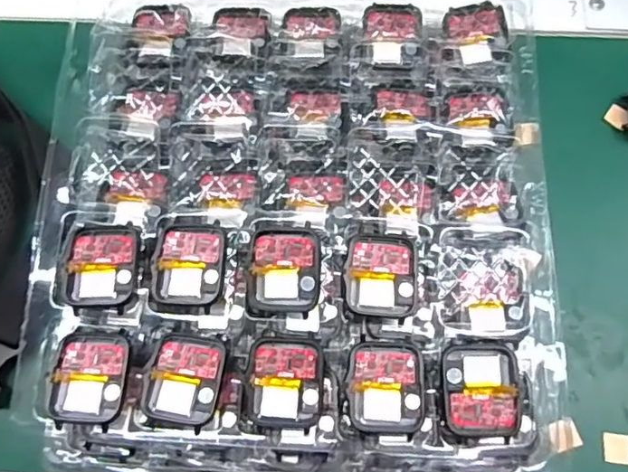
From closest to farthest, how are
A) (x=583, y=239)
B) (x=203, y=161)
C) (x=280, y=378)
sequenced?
(x=280, y=378) → (x=203, y=161) → (x=583, y=239)

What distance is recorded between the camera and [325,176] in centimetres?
31.5

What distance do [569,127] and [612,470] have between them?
0.212 meters

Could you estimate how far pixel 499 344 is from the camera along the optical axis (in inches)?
11.13

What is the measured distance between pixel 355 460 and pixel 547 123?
253mm

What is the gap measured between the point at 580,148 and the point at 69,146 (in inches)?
12.49

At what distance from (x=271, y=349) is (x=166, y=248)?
0.253 feet

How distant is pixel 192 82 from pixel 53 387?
18.3cm

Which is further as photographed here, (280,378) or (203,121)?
(203,121)

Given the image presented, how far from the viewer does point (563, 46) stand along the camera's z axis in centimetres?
39.2

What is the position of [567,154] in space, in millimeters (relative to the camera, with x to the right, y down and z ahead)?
(168, -54, 372)

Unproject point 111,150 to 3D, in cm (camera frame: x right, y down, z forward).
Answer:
(-11.4, -4.8, 31.2)

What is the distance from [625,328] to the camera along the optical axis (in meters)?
0.333

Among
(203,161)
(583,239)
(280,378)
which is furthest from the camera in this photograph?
(583,239)

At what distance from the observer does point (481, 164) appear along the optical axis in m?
0.311

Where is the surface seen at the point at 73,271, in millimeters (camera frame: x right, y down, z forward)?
(-124, 18, 289)

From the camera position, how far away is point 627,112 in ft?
1.209

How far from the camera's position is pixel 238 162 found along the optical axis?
317 mm

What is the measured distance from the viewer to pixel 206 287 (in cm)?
28.8

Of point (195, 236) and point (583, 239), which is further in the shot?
point (583, 239)

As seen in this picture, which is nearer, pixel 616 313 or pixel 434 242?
pixel 434 242

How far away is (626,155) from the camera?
36.5 centimetres

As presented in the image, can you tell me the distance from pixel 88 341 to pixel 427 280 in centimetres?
17.9
